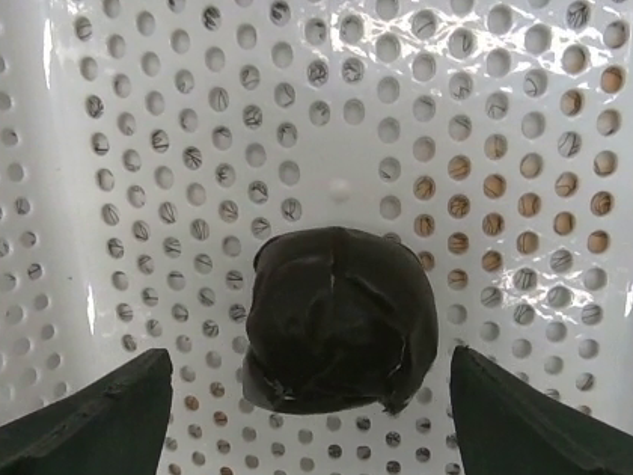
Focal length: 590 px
1. Distance of point column 14, row 391 from the lens? A rough figure will do.
The distance from the camera to point column 14, row 391 is 7 inches.
2. Seen from the camera, which is farther off, the dark round fruit seen at column 338, row 318 or point column 48, row 3?
In terms of distance to the camera, between the dark round fruit seen at column 338, row 318 and point column 48, row 3 the larger belongs to point column 48, row 3.
3. What is the distance between the dark round fruit seen at column 338, row 318 and point column 603, row 468, measured point to point? A rough figure will do.
The direct distance between the dark round fruit seen at column 338, row 318 and point column 603, row 468 works out to 3 inches.
4. Tell me: point column 555, row 174 or point column 603, row 468, which is nearer the camera?
Between point column 555, row 174 and point column 603, row 468, the one closer to the camera is point column 603, row 468.
5. is point column 558, row 50 more distant from the lens than point column 80, row 171
Nope
6. Determine whether point column 76, row 32 is located at a distance greater than 4 inches from the camera.
Yep
7. In three-dimensional space, how far apart are point column 80, row 171 and point column 14, row 391? A rough figure will do.
The vector from point column 80, row 171 to point column 14, row 391 has a length of 3 inches.
